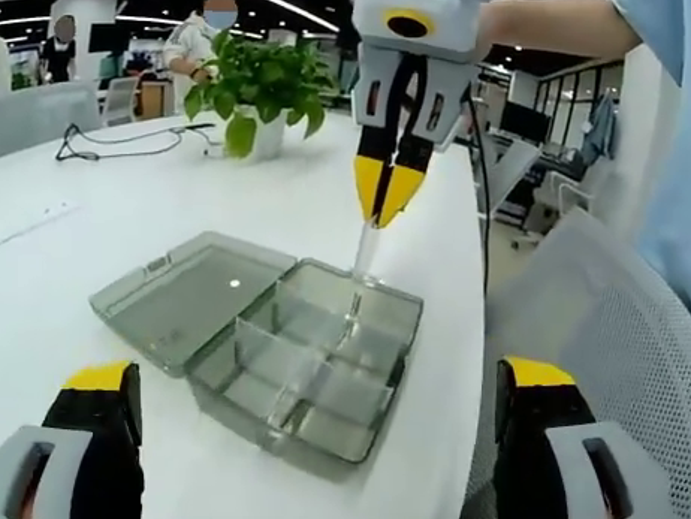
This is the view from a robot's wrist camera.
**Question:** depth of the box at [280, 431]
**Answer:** Roughly 14.7 cm.

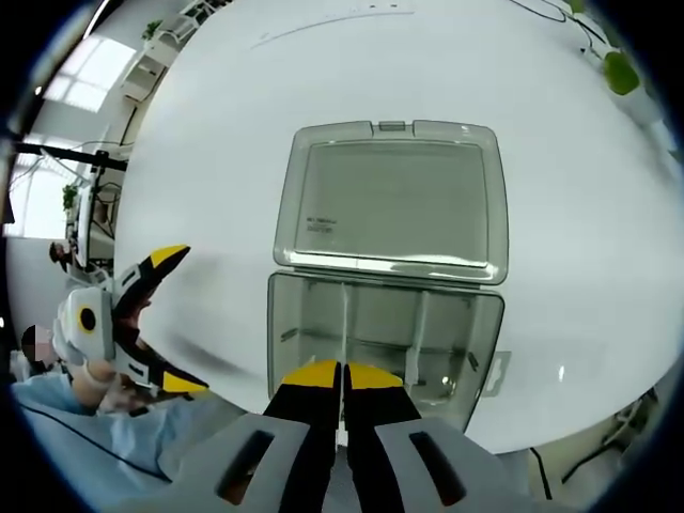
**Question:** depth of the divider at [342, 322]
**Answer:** Roughly 19.1 cm.

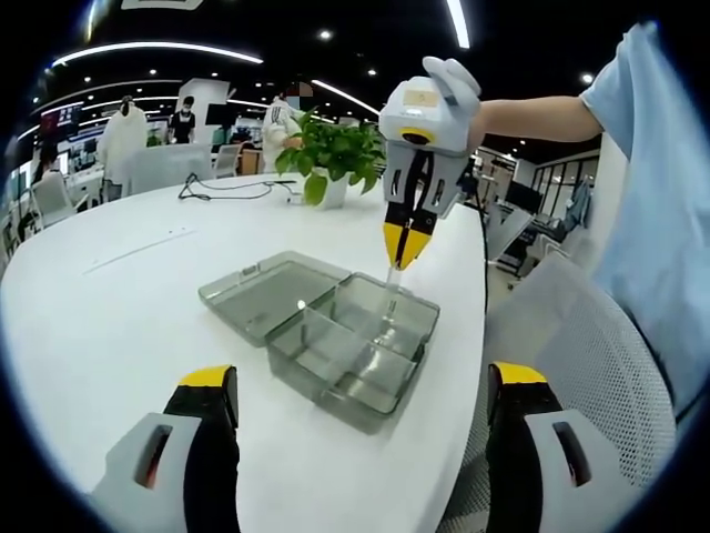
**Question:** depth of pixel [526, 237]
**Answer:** Roughly 233.3 cm.

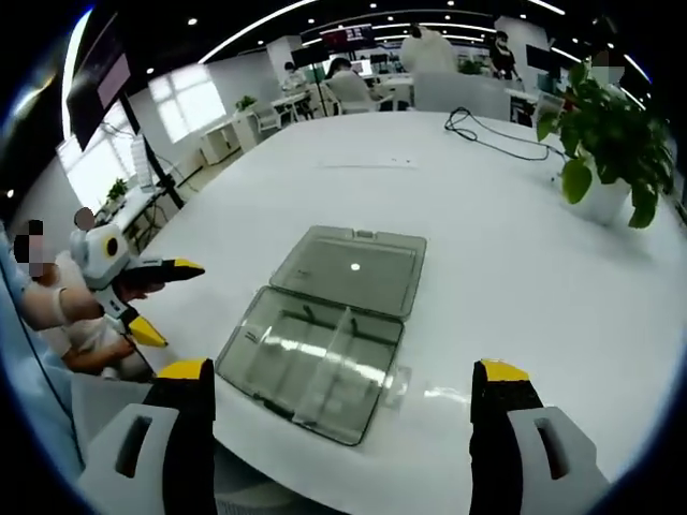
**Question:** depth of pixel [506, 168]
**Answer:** Roughly 40.1 cm.

